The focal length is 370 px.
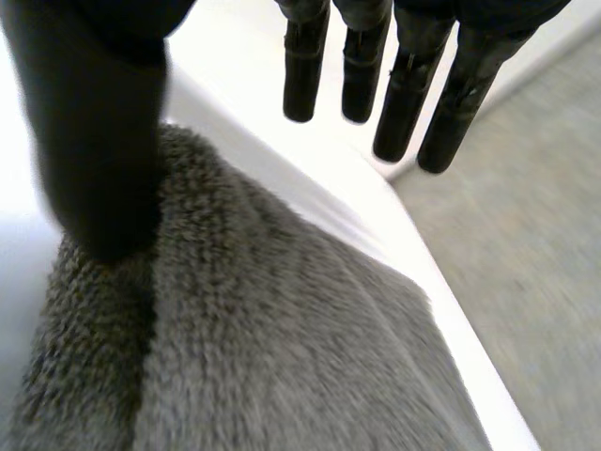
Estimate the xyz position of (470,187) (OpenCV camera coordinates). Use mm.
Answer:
(343, -69, 732)

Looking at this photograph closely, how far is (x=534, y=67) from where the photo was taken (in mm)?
730

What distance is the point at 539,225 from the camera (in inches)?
24.13

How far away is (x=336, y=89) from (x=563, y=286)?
1.639ft

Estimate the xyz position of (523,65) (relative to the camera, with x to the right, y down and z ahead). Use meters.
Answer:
(0.451, -0.313, 0.730)

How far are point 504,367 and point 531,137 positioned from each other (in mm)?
419

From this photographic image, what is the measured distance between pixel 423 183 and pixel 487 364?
15.58 inches

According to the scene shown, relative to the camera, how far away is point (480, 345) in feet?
1.925

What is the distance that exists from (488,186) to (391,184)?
0.731ft

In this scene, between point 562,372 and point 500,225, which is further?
point 500,225

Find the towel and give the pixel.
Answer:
(283,347)

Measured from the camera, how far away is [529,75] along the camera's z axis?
0.737 metres

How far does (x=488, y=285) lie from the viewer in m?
0.630

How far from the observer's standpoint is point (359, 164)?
759 mm

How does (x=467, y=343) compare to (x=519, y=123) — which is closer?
(x=467, y=343)

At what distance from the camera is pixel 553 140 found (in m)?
0.656

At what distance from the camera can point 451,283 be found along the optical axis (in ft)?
2.220
